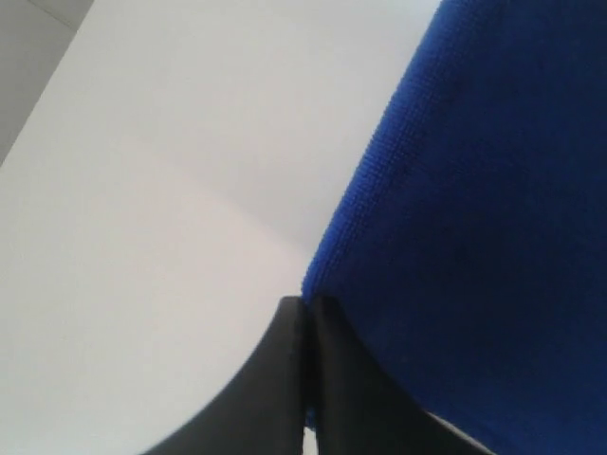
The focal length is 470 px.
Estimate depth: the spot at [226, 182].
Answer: about 25.4 centimetres
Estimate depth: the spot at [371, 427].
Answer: about 6.4 centimetres
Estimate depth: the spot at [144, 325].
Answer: about 25.5 centimetres
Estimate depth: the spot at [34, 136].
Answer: about 34.9 centimetres
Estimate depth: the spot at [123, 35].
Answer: about 32.5 centimetres
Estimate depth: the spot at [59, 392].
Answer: about 27.1 centimetres
